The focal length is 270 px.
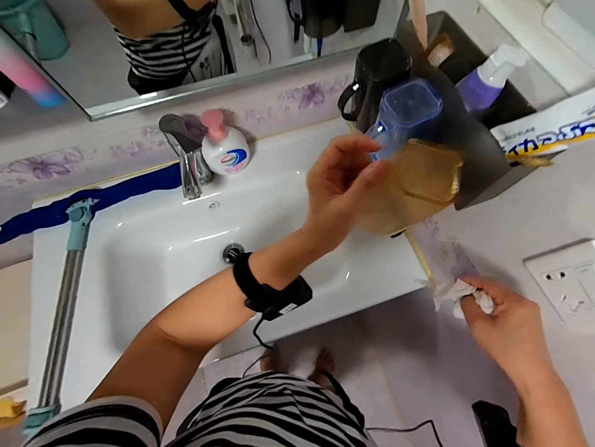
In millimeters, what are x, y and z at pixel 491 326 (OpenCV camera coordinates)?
(219, 116, 302)

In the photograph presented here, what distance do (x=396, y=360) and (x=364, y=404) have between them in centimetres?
24.4

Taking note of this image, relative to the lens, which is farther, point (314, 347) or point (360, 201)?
point (314, 347)

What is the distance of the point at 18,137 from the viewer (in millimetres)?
468

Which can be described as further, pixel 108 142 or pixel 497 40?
pixel 108 142

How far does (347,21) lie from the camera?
1.538 feet

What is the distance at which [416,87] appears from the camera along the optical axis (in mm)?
299

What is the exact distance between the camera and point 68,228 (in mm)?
590

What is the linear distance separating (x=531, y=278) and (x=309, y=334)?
1.041 m

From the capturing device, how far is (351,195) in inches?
9.48

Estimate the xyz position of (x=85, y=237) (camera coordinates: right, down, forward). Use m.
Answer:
(-0.470, 0.031, 0.591)

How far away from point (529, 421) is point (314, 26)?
2.068ft

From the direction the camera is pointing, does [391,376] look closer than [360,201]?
No

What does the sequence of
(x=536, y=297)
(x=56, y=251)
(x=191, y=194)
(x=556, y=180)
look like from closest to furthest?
(x=556, y=180)
(x=536, y=297)
(x=191, y=194)
(x=56, y=251)

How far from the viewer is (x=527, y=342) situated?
0.935 feet

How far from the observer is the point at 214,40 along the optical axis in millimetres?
795

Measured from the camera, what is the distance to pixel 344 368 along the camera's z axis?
122.4cm

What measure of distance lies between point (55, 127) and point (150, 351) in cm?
46.8

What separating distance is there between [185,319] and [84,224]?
0.476m

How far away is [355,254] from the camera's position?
1.960ft

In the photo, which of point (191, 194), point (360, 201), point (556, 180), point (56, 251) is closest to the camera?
point (360, 201)

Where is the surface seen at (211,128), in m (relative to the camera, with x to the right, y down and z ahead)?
(-0.164, -0.181, 0.509)

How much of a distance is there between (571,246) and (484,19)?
10.45 inches
